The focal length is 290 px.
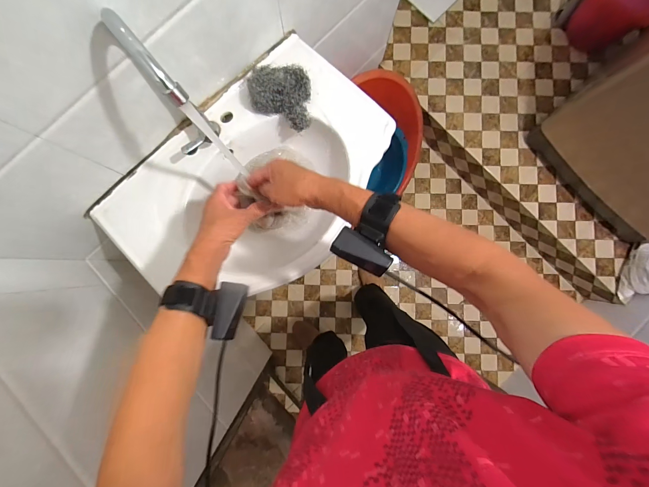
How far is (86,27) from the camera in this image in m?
0.36

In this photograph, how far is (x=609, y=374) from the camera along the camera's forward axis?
16.3cm

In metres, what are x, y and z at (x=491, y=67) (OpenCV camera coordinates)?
(0.675, -0.714, 1.152)

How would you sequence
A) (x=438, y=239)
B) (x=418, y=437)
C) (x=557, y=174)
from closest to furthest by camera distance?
(x=418, y=437)
(x=438, y=239)
(x=557, y=174)

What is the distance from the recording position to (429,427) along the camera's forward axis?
0.20 m

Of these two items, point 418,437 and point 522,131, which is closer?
point 418,437

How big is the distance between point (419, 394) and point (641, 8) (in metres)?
1.60

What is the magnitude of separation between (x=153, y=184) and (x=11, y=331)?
12.90 inches

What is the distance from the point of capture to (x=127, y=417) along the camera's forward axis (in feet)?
0.88

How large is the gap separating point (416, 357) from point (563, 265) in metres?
1.18

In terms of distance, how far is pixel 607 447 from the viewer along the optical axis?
0.14 meters

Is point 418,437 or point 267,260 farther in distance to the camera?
point 267,260

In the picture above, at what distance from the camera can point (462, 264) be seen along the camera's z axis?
294 mm

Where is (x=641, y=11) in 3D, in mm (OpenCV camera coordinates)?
(1122, -821, 1010)

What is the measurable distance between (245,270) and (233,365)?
2.103 ft

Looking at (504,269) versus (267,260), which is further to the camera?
(267,260)

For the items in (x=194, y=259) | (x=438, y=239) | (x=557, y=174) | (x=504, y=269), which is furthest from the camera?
(x=557, y=174)

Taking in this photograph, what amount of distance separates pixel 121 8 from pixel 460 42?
125.8 cm

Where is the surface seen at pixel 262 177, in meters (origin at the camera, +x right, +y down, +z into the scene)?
(-0.089, -0.095, 0.409)

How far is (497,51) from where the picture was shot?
117.0 cm

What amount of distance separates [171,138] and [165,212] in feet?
0.53

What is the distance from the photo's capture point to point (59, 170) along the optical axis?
0.50 meters

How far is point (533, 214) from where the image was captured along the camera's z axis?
1.12 meters
